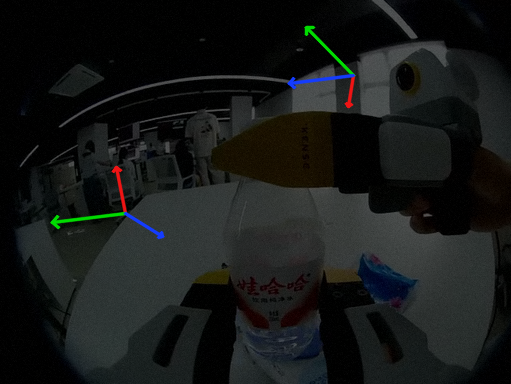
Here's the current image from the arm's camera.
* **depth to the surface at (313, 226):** 0.084 metres.
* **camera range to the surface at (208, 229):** 0.458 metres.
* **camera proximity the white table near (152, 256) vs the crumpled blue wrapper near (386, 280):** The crumpled blue wrapper.
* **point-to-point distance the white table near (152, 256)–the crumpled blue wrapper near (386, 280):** 0.504 metres.
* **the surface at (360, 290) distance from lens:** 0.070 metres.
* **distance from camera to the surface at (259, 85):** 4.377 metres.
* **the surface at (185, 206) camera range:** 0.616 metres.
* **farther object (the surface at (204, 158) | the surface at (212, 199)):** The surface at (204, 158).
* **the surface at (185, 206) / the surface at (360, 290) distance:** 0.676 metres.
